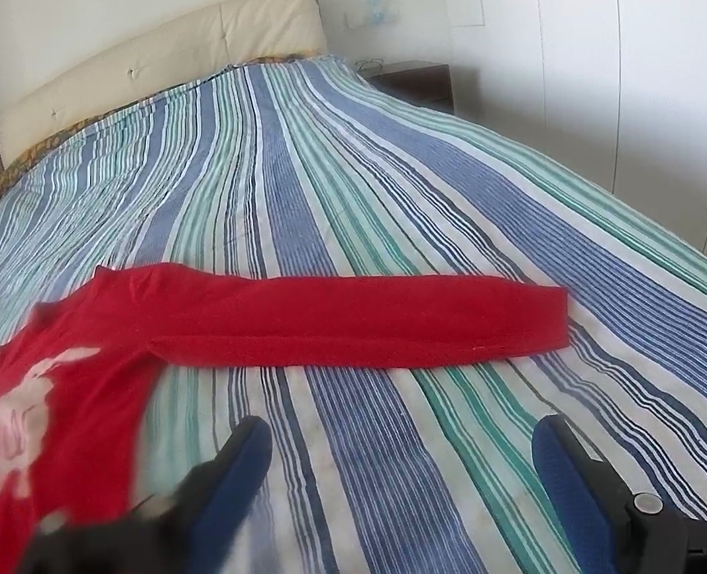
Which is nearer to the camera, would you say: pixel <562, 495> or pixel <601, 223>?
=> Pixel <562, 495>
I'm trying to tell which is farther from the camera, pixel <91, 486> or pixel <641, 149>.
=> Pixel <641, 149>
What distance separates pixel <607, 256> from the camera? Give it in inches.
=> 11.1 inches
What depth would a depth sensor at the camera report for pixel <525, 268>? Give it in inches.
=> 12.5 inches
